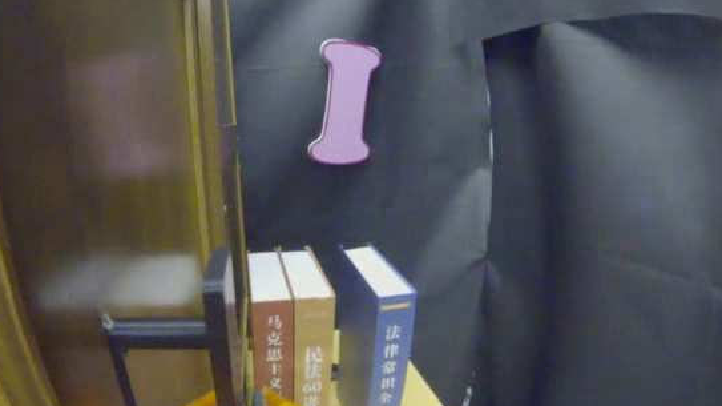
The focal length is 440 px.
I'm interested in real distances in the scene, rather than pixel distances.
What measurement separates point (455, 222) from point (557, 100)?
0.48 m

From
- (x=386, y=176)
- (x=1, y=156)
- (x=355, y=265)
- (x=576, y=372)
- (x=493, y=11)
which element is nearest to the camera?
(x=1, y=156)

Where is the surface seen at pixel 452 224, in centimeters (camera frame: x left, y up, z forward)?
(-24.1, -5.9, 108.1)

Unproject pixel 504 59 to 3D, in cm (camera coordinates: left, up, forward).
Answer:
(-34.9, 36.6, 88.9)

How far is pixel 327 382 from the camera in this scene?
1.405 feet

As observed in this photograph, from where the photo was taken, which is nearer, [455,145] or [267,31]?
[267,31]

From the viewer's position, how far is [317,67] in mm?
899

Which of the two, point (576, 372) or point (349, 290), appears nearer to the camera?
point (349, 290)

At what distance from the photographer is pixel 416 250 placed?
1066 millimetres

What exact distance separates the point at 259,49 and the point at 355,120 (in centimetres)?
27.7

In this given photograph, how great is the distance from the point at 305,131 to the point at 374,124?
167mm

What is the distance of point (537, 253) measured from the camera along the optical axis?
2.731 feet

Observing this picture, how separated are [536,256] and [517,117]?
1.079ft

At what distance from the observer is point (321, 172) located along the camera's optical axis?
37.54 inches

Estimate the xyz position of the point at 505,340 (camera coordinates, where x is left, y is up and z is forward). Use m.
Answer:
(-0.365, -0.353, 0.929)

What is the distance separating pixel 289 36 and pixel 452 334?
37.02 inches

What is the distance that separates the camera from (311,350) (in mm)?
411

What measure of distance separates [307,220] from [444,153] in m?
0.39

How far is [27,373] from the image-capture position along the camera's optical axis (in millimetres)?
72

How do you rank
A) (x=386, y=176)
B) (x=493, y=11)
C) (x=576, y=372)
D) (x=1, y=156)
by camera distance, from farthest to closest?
(x=386, y=176), (x=493, y=11), (x=576, y=372), (x=1, y=156)

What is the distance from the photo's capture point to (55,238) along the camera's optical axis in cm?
9.3

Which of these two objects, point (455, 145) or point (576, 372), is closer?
point (576, 372)

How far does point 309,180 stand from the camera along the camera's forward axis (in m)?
0.95
